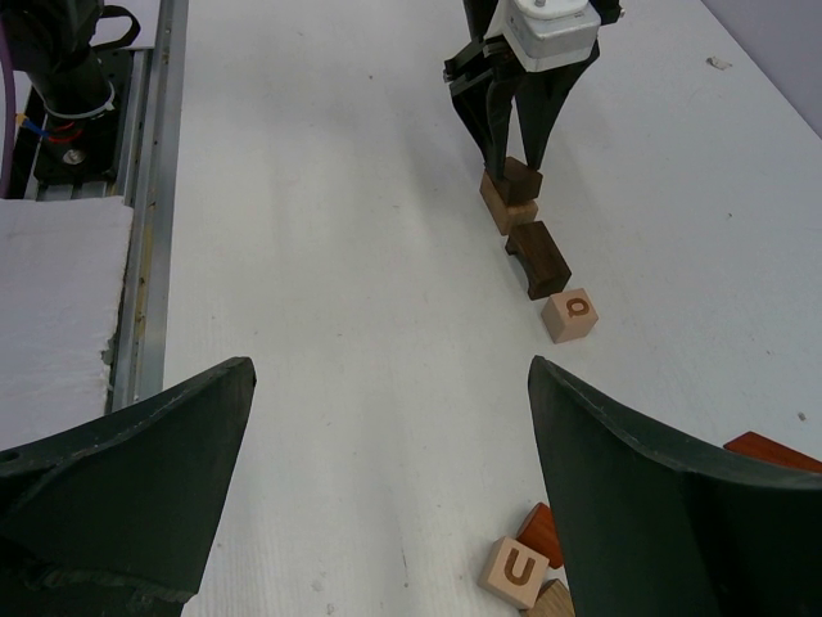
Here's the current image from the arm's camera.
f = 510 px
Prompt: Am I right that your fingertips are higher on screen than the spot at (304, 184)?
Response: no

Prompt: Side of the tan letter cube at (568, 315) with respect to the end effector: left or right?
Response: right

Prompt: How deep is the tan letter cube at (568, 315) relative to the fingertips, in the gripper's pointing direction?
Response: approximately 6.5 in

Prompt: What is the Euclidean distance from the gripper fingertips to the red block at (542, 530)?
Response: approximately 8.5 in

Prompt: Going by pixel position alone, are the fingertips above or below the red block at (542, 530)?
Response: above

